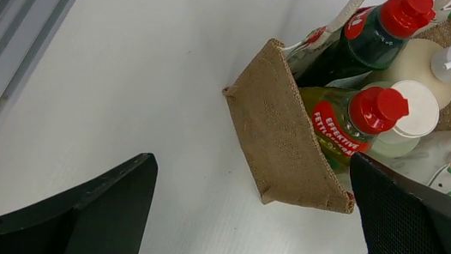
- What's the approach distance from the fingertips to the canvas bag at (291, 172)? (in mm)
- About 79 millimetres.
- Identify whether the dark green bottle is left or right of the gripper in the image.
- Right.
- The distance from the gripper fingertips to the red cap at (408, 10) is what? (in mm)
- About 155 millimetres.
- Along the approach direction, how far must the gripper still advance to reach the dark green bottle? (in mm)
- About 121 millimetres.
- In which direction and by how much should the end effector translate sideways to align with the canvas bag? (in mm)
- 39 millimetres to the right.
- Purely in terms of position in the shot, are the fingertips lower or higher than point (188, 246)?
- Higher.
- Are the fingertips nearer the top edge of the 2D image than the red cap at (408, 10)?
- No.
